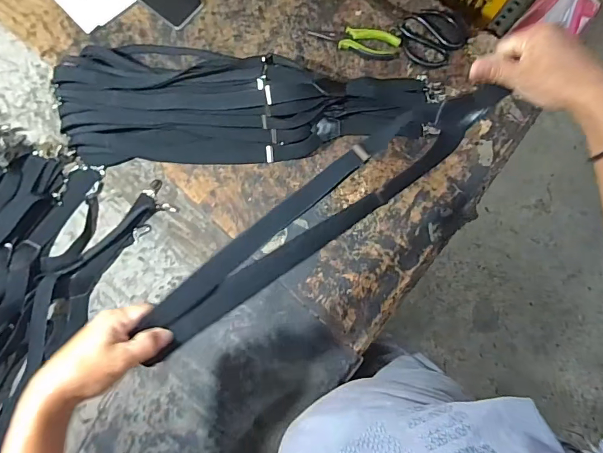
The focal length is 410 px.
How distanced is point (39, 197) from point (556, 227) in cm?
148.8

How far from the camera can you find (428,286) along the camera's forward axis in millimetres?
1401

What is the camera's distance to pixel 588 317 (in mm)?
1330

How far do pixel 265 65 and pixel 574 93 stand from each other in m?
0.447

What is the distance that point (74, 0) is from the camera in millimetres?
740

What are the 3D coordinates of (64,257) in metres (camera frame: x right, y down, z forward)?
(-0.376, 0.049, 0.651)

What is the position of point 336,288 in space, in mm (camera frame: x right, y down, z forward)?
(56, 100, 655)

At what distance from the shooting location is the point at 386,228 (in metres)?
0.669

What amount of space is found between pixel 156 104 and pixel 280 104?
206mm

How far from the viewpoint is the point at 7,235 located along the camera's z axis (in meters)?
0.626

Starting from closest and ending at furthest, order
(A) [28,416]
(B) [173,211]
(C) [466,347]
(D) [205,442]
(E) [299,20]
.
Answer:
(A) [28,416] → (D) [205,442] → (B) [173,211] → (E) [299,20] → (C) [466,347]

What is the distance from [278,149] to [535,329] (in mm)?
1132

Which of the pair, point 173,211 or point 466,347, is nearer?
point 173,211

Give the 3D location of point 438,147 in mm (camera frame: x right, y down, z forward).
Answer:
(145, -83, 427)

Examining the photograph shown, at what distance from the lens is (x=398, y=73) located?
72.1 centimetres

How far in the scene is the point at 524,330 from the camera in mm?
1335

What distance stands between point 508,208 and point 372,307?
1.020 metres

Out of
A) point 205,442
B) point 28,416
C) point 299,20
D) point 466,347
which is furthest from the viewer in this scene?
point 466,347

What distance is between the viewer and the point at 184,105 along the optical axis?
66.9 centimetres

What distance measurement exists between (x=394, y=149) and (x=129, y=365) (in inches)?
20.31

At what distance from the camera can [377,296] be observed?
650 mm

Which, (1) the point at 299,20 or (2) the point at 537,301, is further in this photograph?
(2) the point at 537,301
